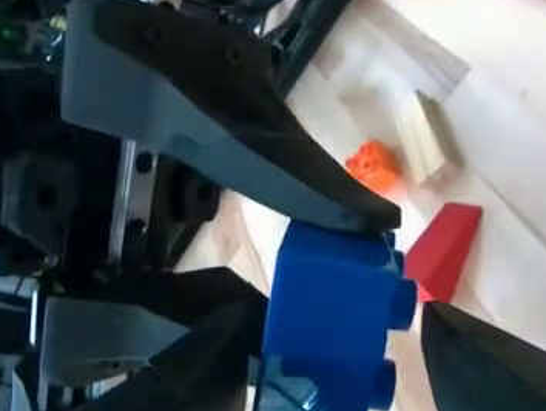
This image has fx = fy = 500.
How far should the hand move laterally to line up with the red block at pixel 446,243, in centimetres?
Right 8.0 cm
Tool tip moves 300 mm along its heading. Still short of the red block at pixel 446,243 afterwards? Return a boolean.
False
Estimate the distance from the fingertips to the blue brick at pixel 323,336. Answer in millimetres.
18 mm
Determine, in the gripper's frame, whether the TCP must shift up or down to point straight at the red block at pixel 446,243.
Down
